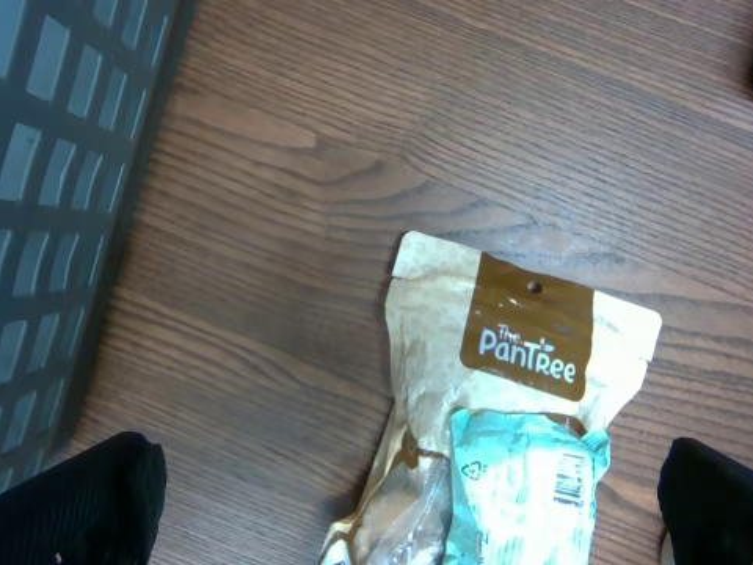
Which side should I shove the barcode from, right or left, so it slides out of the frame across the closer side edge? Left.
In a sideways sweep starting at the far left edge of the camera view, does the gripper line up with the barcode after or before its current spot? After.
